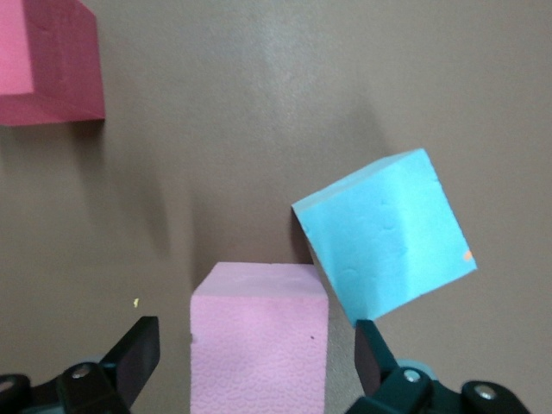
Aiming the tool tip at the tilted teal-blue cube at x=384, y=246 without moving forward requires 2.2in right and 1.9in up.
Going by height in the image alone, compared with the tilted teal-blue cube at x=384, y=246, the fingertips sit lower.
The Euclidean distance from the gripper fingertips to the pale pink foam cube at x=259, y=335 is 0.9in.
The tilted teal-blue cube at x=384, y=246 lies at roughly 5.7in from the camera.
